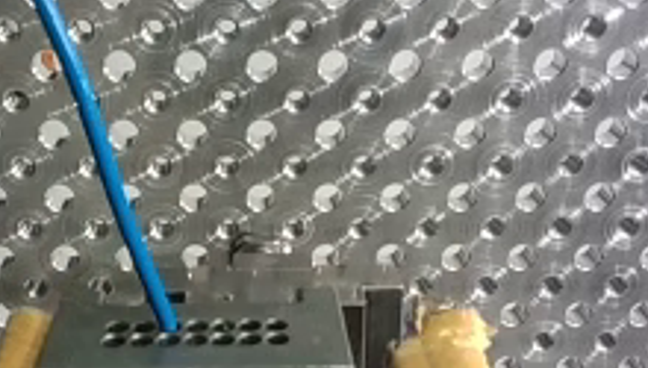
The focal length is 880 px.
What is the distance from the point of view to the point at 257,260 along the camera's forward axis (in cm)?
27.4

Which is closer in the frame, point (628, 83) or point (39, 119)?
point (39, 119)

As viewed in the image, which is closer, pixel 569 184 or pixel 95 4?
pixel 95 4

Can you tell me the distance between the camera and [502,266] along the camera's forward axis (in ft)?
0.97

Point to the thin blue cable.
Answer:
[75, 72]

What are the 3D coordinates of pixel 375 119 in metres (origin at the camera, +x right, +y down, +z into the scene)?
(0.015, -0.019, 0.271)

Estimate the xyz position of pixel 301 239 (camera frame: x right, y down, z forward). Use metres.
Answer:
(-0.007, 0.018, 0.283)

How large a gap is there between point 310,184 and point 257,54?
1.73 inches

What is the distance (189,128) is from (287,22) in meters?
0.04

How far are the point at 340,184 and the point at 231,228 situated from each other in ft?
0.12

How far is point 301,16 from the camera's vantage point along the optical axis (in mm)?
256

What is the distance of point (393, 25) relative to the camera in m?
0.26

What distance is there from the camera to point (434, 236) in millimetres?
289

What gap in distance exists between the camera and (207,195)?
0.896 ft

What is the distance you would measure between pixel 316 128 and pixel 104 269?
0.08 m

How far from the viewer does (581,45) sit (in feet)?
0.89

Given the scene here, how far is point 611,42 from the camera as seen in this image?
27.2 centimetres

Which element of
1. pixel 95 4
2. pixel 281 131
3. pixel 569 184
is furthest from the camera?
pixel 569 184
